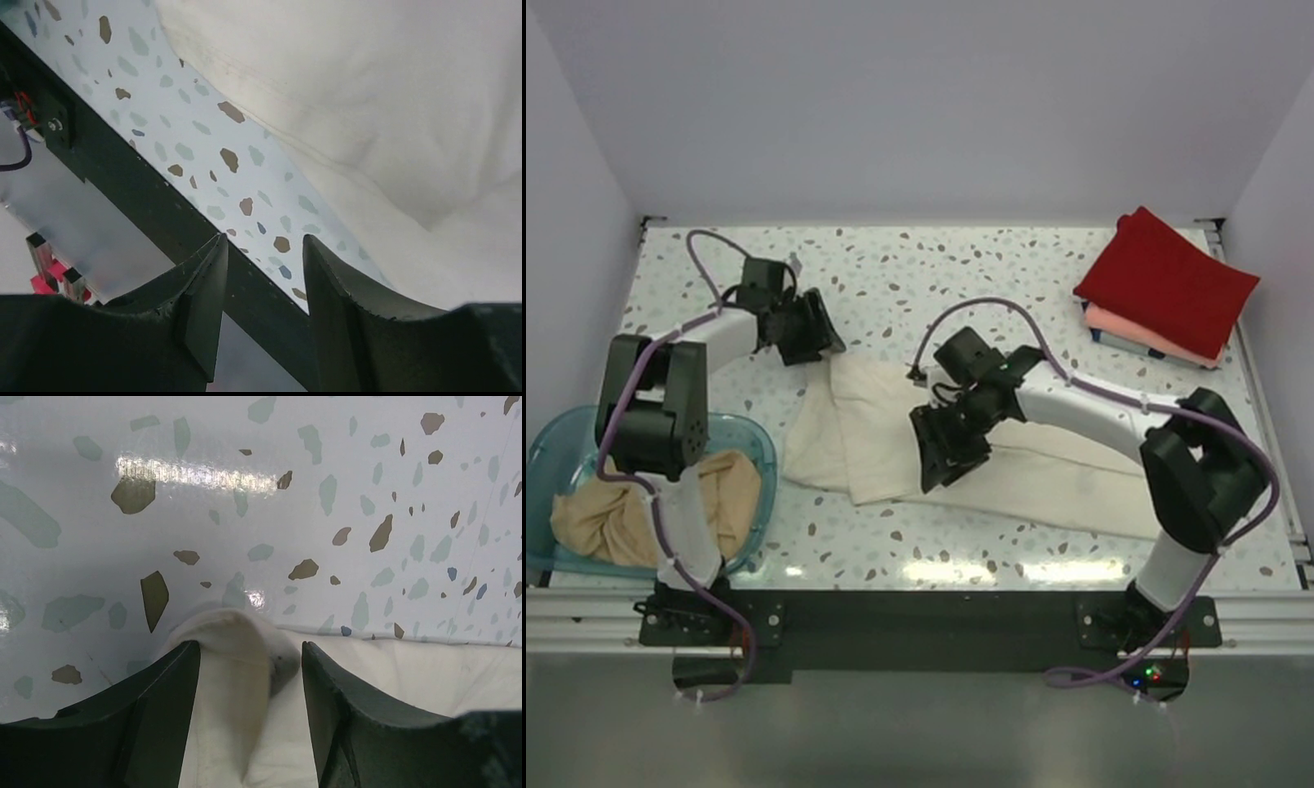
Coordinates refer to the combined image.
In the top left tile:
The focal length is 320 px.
camera range to the surface at (274, 278) - 0.287 m
camera range to the cream shirt at (367, 90) - 0.151 m
camera range to the dark rail at (123, 196) - 0.351 m
camera range to the surface at (463, 141) - 0.139 m
